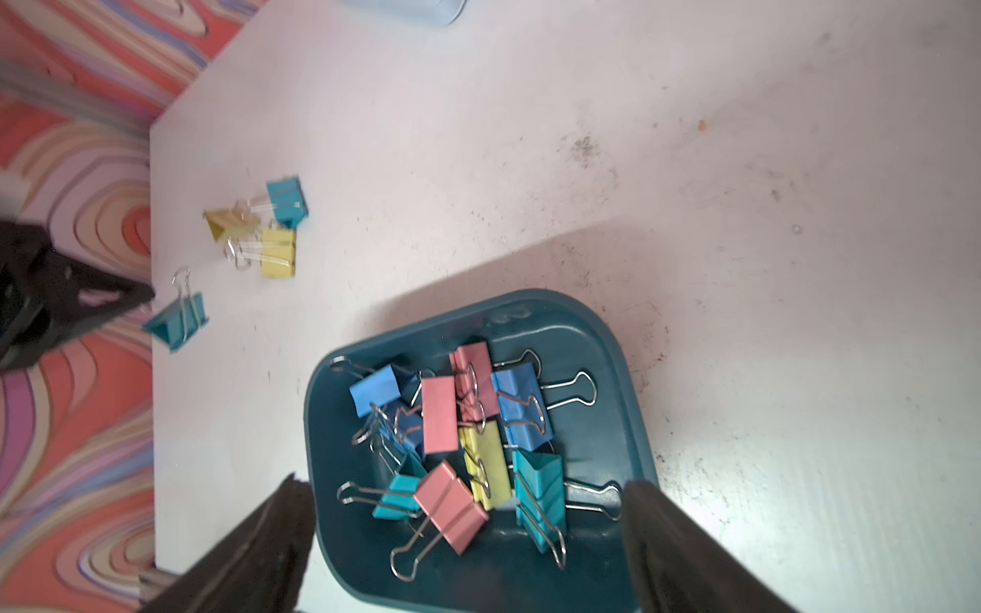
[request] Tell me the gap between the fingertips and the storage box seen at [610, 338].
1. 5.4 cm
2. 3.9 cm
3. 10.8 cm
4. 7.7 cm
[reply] 3
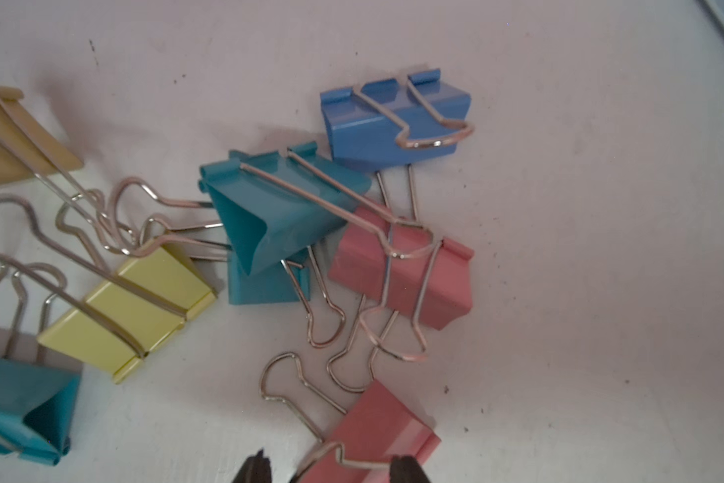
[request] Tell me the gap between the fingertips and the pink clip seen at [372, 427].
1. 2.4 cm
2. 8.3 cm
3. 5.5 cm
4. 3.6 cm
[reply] 4
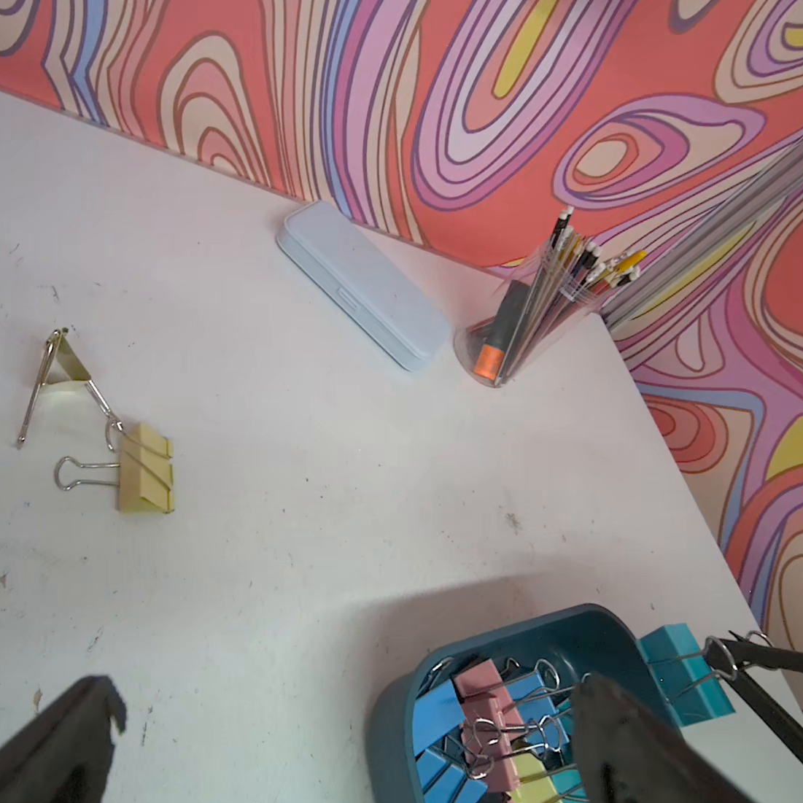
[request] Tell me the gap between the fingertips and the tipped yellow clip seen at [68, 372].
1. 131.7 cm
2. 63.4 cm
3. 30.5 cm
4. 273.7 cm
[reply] 3
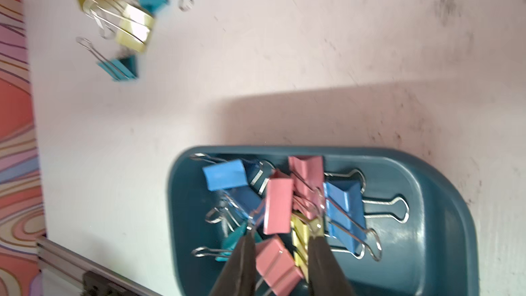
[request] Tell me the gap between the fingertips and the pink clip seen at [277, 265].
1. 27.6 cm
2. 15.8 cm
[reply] 2
